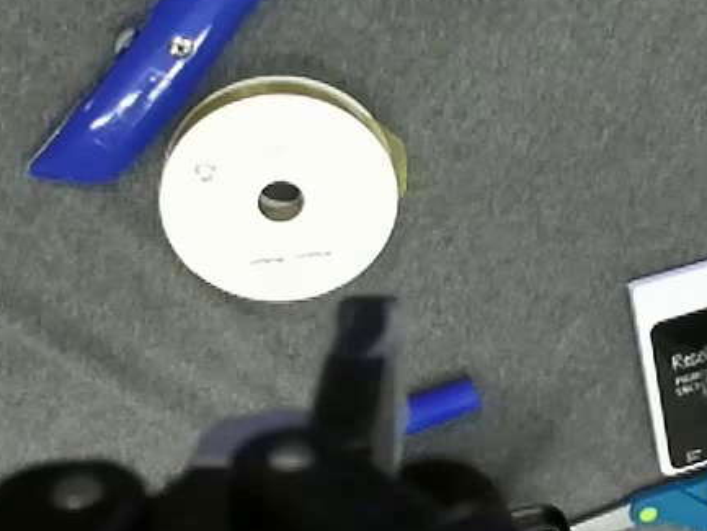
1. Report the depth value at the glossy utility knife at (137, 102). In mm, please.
491
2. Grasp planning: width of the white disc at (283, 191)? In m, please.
0.100
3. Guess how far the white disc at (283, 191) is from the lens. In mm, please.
523
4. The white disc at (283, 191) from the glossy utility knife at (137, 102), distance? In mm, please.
72
